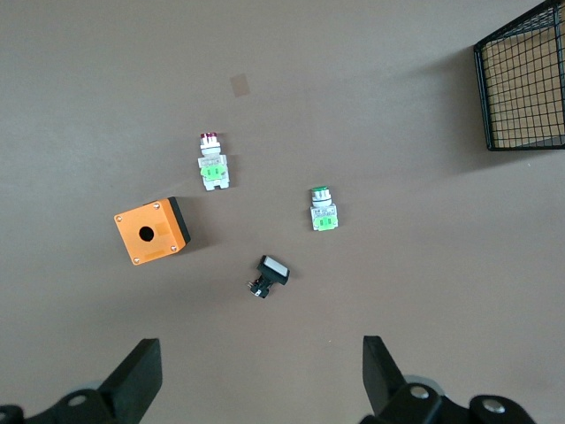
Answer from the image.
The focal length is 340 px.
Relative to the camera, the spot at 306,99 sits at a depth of 50.8 centimeters.
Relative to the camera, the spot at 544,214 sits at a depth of 52.9 centimeters.
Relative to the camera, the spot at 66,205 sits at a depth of 53.9 centimeters.
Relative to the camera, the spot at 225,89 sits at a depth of 50.7 centimeters.
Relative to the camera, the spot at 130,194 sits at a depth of 53.5 centimeters.
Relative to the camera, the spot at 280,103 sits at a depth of 50.9 centimeters.
